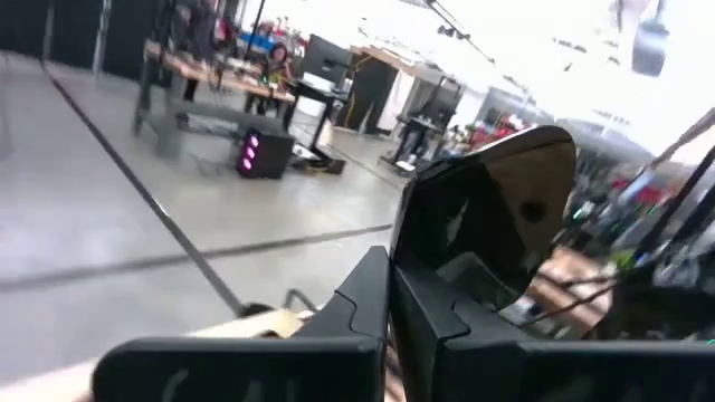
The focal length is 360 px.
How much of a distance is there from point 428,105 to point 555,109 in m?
1.770

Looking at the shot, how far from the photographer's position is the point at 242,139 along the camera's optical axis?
3.527 meters

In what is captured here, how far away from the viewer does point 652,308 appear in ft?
1.300

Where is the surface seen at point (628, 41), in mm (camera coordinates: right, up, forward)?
(3226, 1950, 4297)

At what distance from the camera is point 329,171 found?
4.739 meters

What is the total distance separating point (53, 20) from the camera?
358.8 centimetres

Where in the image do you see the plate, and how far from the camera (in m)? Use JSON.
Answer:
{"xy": [492, 212], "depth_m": 0.129}

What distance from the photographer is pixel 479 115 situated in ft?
17.564

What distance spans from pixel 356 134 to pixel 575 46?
322.6 cm

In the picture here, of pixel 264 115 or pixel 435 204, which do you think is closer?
pixel 435 204

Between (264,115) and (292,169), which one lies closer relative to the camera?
(264,115)

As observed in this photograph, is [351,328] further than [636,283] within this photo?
No

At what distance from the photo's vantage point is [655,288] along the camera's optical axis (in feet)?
1.271

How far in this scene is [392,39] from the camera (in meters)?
5.440

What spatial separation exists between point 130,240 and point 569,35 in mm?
5355

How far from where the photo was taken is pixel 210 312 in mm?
1823

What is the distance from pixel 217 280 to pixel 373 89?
4.223 m

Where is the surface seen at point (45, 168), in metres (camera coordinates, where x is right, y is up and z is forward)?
(-2.073, 0.238, 2.358)
